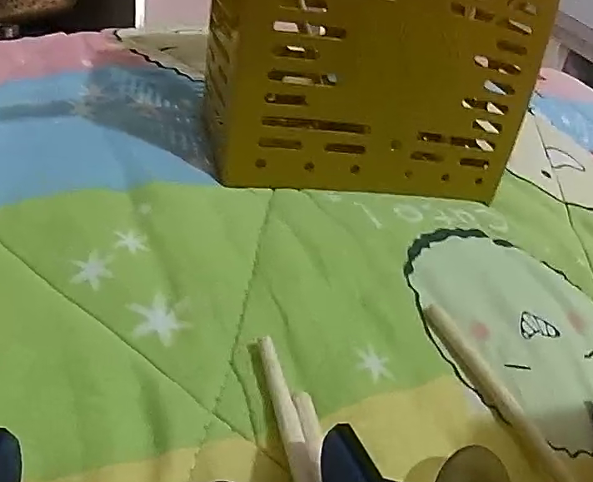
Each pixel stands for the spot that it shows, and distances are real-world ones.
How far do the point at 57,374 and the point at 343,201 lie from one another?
5.61 inches

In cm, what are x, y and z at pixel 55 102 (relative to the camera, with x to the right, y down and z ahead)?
(-12.3, -7.7, 24.5)

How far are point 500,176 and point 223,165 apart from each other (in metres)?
0.149

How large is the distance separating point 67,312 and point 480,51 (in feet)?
0.665

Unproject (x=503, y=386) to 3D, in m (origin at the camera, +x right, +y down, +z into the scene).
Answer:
(0.075, 0.047, 0.166)

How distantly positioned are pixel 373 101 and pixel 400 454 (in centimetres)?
14.4

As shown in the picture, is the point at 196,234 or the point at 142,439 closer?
the point at 142,439

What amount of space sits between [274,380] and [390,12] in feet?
0.486

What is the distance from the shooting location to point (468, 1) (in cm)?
19.7

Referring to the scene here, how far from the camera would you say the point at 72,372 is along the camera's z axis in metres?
0.134

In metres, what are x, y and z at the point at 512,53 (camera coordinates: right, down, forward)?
(0.106, -0.089, 0.218)

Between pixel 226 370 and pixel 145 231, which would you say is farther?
pixel 145 231

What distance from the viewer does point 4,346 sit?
0.440 feet

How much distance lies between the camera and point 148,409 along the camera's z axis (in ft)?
0.434

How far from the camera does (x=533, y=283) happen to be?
0.218m

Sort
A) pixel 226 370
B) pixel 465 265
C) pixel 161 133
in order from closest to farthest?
pixel 226 370, pixel 465 265, pixel 161 133

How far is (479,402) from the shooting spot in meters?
0.159

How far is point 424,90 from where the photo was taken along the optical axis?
0.220 metres

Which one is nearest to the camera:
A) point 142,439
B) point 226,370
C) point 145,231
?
point 142,439

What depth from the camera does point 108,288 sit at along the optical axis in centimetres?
16.1

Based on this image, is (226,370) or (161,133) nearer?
(226,370)

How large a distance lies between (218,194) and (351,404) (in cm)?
10.6

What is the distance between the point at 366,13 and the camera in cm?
19.1
